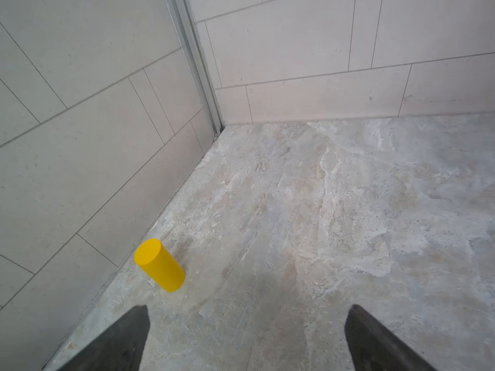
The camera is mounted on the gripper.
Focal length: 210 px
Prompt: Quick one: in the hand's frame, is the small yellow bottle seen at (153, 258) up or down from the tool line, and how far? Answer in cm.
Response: Move 5.8 cm down.

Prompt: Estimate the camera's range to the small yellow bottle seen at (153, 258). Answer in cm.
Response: Close to 20.7 cm.

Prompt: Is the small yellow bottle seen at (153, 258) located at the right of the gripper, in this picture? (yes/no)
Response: no

